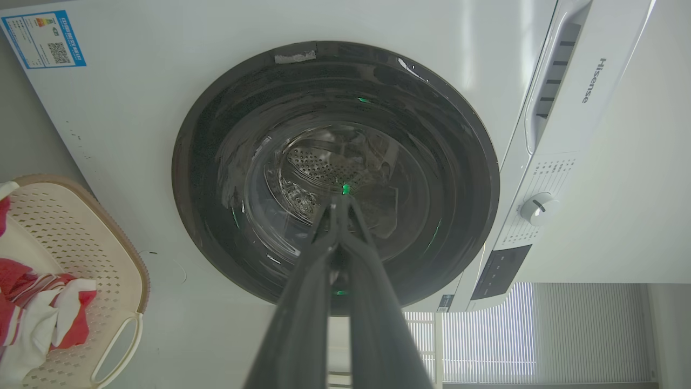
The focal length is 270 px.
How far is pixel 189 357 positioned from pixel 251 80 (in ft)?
2.934

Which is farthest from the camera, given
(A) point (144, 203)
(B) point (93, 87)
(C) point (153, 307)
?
(C) point (153, 307)

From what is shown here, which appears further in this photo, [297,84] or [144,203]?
[144,203]

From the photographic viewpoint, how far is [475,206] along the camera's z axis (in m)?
0.399

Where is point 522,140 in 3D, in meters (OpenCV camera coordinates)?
(0.260, -0.067, 0.380)

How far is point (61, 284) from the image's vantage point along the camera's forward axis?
0.397m

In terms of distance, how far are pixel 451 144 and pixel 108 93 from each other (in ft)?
1.631

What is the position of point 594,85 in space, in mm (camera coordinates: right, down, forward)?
(330, -133, 333)

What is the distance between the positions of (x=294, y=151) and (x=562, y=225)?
1.961 feet

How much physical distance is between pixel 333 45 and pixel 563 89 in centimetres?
30.5

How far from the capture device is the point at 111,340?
1.346 ft

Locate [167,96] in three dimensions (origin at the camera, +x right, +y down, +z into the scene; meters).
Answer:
(-0.251, -0.127, 0.369)

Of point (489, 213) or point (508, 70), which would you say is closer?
point (508, 70)

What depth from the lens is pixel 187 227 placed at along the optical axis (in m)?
0.455

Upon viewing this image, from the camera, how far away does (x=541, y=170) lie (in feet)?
1.357

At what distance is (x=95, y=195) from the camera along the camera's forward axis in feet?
1.612

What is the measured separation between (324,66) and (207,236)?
35.3 centimetres

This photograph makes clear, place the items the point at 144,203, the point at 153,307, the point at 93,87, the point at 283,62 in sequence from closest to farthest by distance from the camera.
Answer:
the point at 283,62 < the point at 93,87 < the point at 144,203 < the point at 153,307

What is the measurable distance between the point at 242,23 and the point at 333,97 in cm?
13.9

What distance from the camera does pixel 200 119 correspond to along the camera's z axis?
1.152 ft

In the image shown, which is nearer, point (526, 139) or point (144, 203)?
point (526, 139)

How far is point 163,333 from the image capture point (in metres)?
0.693

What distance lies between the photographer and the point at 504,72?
1.056 ft
